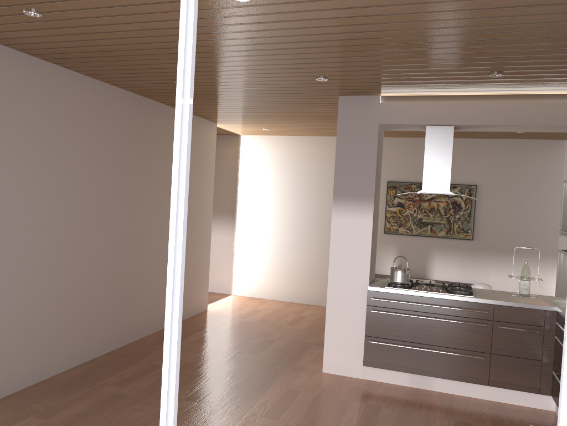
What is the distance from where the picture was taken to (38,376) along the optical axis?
4.18m

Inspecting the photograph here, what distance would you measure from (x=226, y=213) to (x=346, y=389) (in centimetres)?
451

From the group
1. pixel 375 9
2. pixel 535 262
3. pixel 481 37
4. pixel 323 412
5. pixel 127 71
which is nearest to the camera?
pixel 375 9

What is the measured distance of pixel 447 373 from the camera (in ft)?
14.4

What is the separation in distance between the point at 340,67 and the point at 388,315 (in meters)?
2.27

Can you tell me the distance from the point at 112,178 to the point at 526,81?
384cm

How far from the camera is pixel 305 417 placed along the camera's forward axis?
380 centimetres

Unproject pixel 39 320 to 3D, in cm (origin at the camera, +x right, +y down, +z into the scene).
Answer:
(-207, 91, 416)

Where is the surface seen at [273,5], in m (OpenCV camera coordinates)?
(-0.05, -1.10, 2.60)

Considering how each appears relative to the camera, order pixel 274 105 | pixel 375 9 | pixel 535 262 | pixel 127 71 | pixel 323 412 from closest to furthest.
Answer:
pixel 375 9 < pixel 323 412 < pixel 127 71 < pixel 274 105 < pixel 535 262

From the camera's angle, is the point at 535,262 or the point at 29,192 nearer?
the point at 29,192

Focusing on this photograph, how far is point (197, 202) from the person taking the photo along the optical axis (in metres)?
6.66

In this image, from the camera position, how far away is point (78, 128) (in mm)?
4446

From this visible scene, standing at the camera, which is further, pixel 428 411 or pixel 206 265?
pixel 206 265

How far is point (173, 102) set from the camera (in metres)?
5.62

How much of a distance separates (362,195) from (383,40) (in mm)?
1869

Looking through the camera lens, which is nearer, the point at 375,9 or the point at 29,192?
the point at 375,9

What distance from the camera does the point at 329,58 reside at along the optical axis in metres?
3.52

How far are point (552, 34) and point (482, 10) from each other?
59 centimetres

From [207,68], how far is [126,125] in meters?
1.53

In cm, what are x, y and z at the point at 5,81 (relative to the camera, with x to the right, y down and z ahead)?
(-209, -99, 370)

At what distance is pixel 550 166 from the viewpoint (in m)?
6.80

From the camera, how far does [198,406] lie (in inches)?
153
